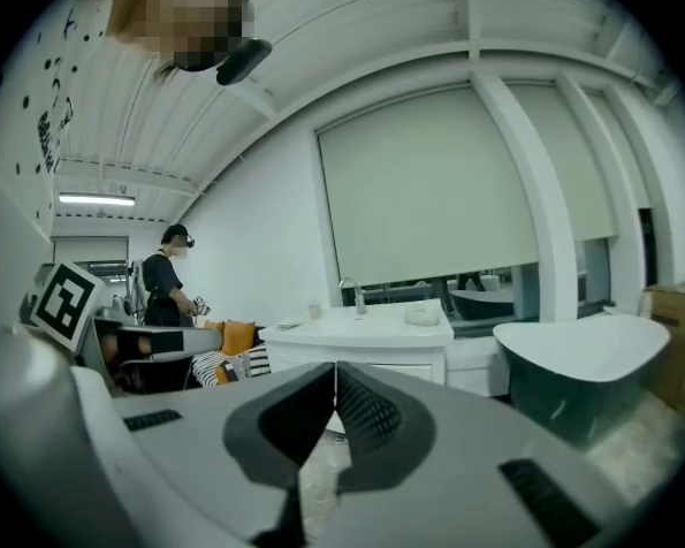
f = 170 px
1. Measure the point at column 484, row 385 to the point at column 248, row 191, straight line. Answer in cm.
210.9 centimetres
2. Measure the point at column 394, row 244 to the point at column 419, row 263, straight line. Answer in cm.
17.7 centimetres
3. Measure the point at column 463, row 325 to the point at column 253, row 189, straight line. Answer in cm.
194.2 centimetres
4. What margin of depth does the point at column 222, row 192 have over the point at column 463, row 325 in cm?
33.6 centimetres
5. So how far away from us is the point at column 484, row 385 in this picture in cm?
69.1 centimetres
